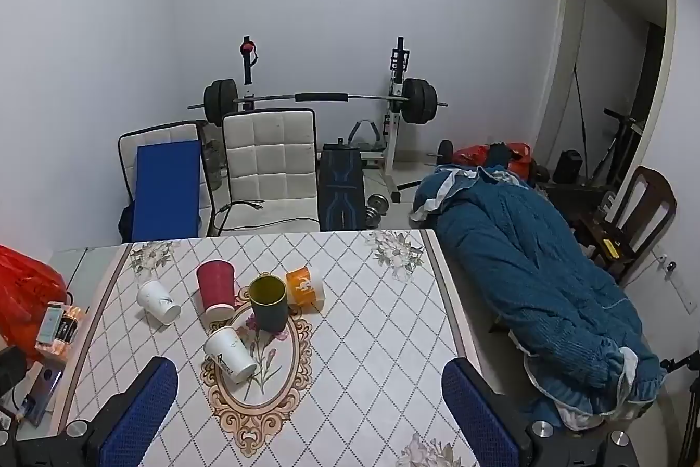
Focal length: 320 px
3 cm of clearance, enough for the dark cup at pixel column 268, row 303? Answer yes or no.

no

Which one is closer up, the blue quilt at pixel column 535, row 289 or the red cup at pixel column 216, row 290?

the red cup

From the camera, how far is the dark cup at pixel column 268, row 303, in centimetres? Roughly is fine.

61 cm

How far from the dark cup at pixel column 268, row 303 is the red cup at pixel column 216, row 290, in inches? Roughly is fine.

4 in

